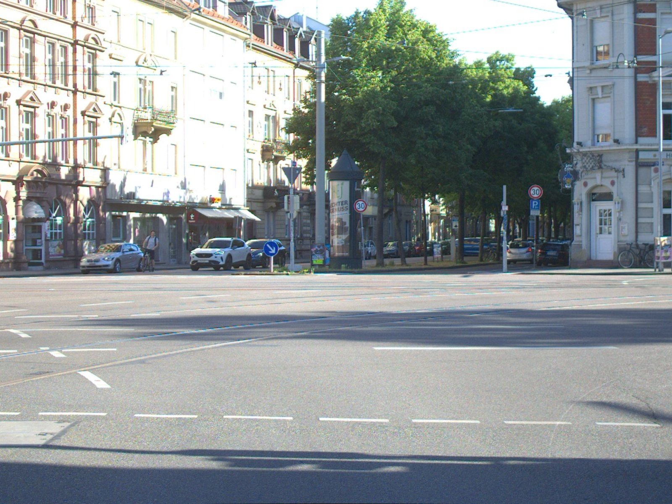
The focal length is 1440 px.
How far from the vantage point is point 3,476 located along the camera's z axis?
8.29 metres

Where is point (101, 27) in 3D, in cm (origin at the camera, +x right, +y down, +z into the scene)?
(-1216, -1158, 7438)

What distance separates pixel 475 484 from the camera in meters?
8.49

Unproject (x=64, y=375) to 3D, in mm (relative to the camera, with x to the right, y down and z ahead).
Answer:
(-2583, 1168, 13660)

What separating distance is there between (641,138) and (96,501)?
52000 millimetres

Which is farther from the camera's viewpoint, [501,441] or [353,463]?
[501,441]

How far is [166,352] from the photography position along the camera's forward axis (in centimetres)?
1621

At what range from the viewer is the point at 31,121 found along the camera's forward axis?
222 ft

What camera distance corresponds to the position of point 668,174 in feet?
189

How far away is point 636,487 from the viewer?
8486 mm

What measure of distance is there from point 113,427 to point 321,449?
1680 mm

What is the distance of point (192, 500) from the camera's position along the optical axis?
25.7 ft

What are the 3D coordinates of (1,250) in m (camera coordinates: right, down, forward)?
(-14.87, -0.09, 63.70)

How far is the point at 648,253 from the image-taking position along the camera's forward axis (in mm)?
57374

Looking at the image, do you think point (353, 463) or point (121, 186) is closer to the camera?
point (353, 463)

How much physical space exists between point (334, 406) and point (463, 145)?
191 ft

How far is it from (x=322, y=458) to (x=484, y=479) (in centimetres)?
112

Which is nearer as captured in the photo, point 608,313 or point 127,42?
point 608,313

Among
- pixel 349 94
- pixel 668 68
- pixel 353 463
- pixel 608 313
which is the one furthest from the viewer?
pixel 349 94

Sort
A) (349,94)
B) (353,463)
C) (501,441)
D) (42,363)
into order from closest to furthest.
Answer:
1. (353,463)
2. (501,441)
3. (42,363)
4. (349,94)

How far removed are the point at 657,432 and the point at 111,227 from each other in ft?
219

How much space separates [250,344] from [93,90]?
58.0 meters

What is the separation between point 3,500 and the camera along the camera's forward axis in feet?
25.1
